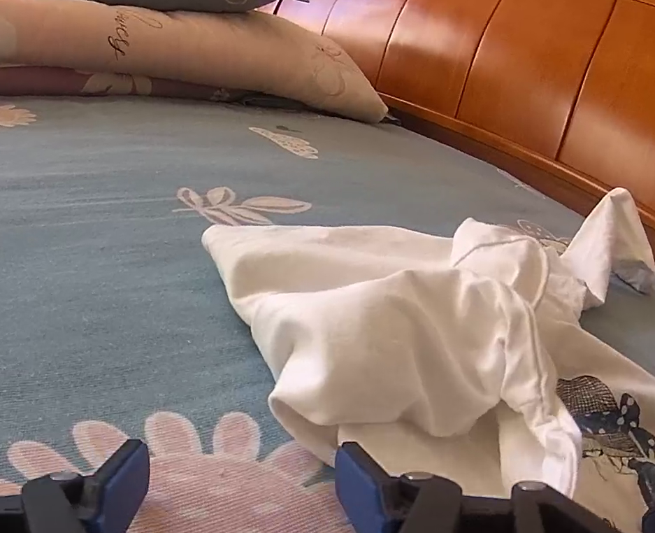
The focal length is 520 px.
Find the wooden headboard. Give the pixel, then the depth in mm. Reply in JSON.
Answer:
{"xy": [600, 66], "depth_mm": 856}

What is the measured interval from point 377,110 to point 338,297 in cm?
95.9

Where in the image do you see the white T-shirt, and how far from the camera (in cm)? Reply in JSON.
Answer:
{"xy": [398, 338], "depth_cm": 18.3}

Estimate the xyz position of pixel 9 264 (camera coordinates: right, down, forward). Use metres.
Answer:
(-0.170, -0.005, 0.244)

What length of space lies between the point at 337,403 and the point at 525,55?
1029 millimetres

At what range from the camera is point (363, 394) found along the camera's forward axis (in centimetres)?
17.4

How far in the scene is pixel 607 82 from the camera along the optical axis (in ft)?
2.777

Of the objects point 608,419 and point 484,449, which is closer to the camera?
point 484,449

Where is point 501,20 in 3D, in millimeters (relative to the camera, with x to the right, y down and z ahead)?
(398, -544, 1018)

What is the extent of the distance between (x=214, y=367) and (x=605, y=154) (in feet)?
2.906

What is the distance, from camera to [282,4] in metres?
1.558

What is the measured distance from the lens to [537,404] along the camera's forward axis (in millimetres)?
175

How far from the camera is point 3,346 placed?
187 millimetres

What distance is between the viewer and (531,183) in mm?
959

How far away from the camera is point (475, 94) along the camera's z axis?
1059 millimetres

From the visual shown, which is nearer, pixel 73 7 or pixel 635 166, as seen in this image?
pixel 73 7

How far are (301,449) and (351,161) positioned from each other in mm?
531

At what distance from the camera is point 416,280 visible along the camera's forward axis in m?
0.199

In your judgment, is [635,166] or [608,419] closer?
[608,419]
